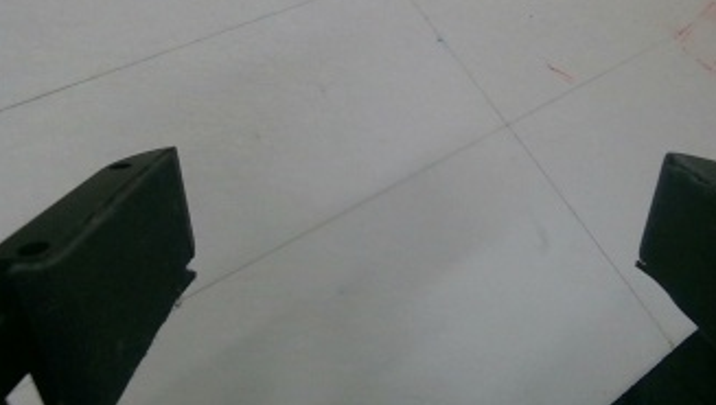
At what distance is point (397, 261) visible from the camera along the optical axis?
0.564 feet

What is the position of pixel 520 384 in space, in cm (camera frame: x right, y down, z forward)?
(5.6, 6.3, 16.0)

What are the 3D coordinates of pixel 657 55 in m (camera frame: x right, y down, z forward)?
(0.148, -0.072, 0.225)

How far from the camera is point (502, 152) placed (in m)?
0.195

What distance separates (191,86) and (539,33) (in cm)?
15.8

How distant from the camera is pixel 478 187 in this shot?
0.187 meters

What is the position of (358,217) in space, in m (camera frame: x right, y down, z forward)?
(0.000, 0.006, 0.177)

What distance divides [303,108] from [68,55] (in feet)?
0.298

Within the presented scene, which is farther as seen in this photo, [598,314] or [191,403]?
[598,314]

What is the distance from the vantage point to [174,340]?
0.154m

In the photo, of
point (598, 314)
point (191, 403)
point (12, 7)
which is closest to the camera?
point (191, 403)

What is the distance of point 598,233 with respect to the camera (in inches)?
7.30

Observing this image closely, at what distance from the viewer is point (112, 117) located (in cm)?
18.1

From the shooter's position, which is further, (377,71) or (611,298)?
(377,71)

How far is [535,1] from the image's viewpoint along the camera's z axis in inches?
9.00

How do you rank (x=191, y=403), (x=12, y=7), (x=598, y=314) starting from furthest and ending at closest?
(x=12, y=7) > (x=598, y=314) > (x=191, y=403)

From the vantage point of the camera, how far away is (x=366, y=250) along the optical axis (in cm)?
17.2

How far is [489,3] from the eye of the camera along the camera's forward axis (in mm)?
225

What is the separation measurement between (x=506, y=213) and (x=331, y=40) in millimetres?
104

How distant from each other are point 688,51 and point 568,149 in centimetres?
9.8

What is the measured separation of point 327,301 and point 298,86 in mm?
88

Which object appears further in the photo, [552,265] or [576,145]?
[576,145]

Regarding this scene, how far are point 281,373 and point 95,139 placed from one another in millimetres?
107
